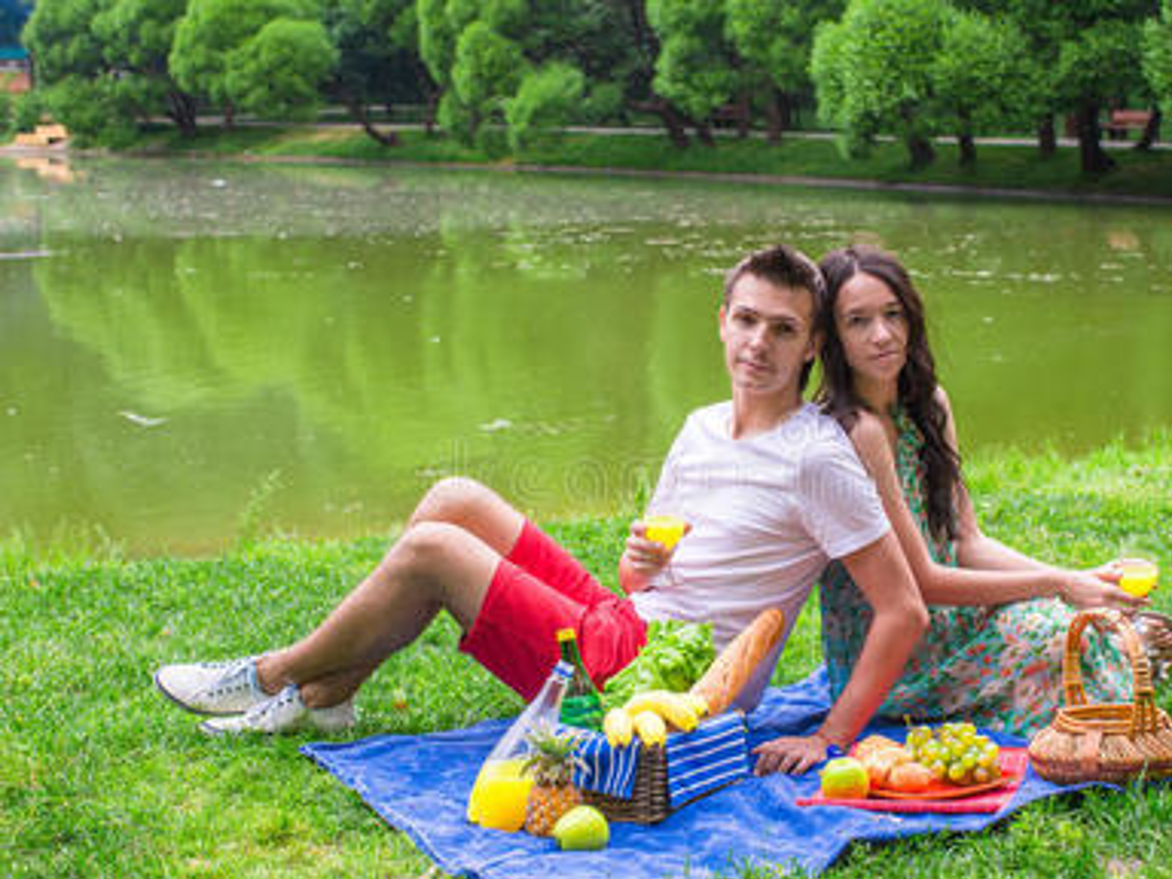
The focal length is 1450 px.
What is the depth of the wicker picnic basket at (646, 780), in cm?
312.5
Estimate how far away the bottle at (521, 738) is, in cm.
316.2
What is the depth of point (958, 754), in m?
3.252
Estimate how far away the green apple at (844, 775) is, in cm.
318.4
